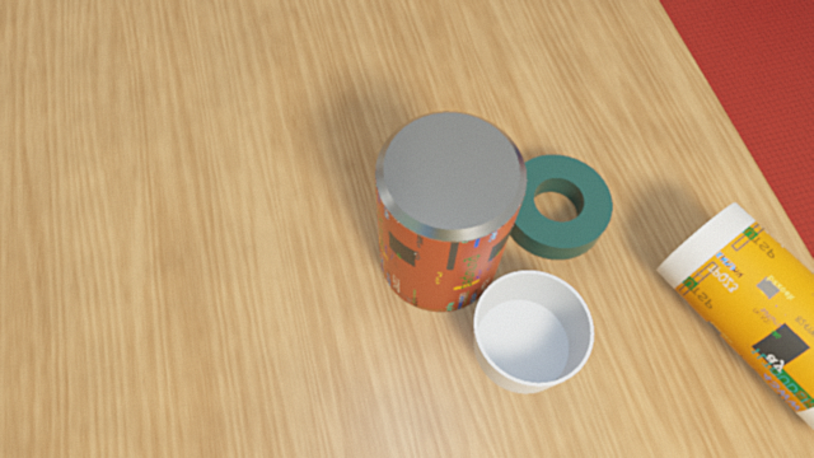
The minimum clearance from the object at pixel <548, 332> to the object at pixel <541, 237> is 0.03 m.
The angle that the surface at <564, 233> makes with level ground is 0 degrees.
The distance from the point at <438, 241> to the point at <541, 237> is 0.12 m.
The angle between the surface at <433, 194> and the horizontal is 0 degrees.
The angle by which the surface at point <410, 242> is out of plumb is 0 degrees.
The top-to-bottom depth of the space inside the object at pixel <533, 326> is 0.04 m.
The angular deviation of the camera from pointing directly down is 26 degrees.
